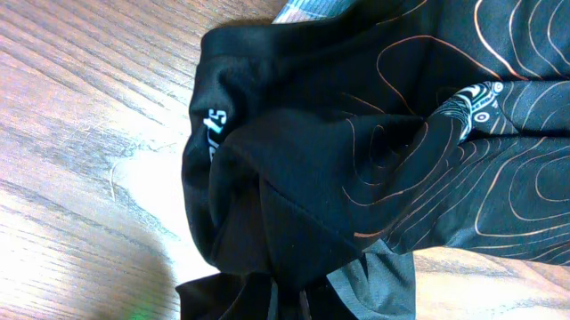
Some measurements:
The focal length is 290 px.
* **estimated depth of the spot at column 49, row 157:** 16.6 centimeters
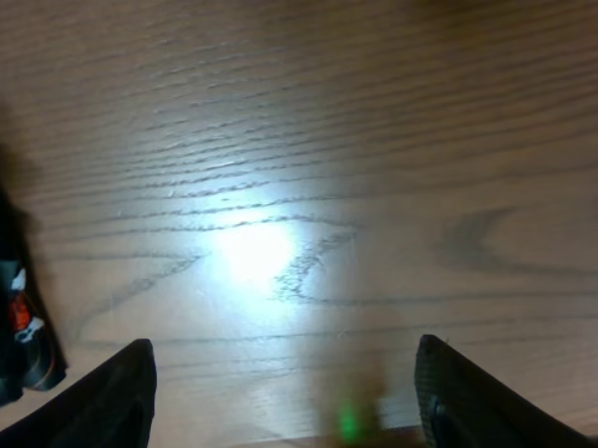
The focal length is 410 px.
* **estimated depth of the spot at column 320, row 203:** 20.3 centimeters
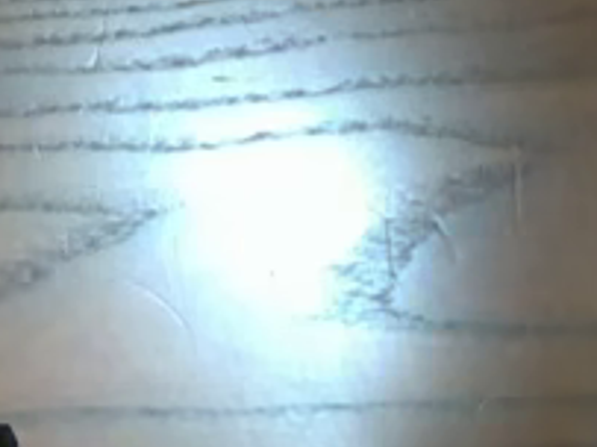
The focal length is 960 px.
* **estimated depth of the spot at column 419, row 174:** 20.9 centimeters
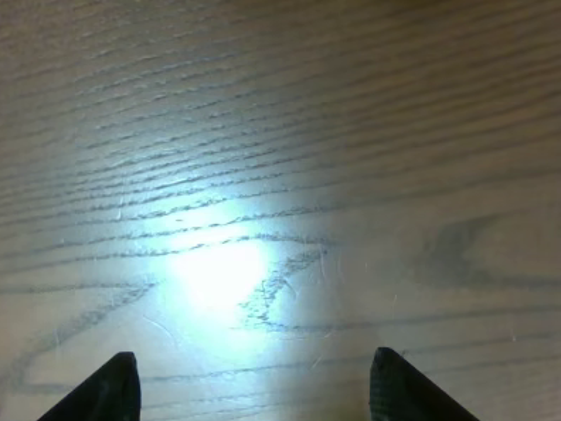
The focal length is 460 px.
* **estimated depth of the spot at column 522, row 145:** 20.0 centimeters
